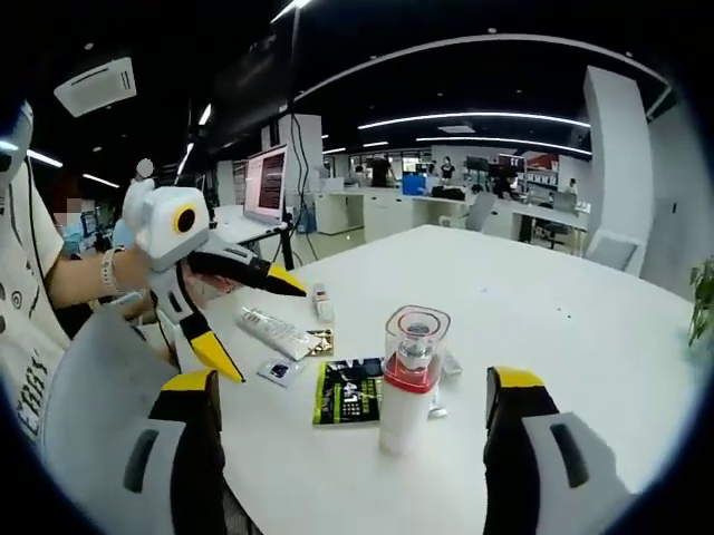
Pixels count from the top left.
The spot at pixel <401, 412> closer than the spot at pixel <426, 143>?
Yes
Depth to the spot at pixel <441, 169>, please. I need it in mm.
5076
What's the camera's distance to the spot at pixel <304, 256>, in mm?
2937
Need to know if the spot at pixel <445, 230> is further from the camera than the spot at pixel <281, 229>.
Yes
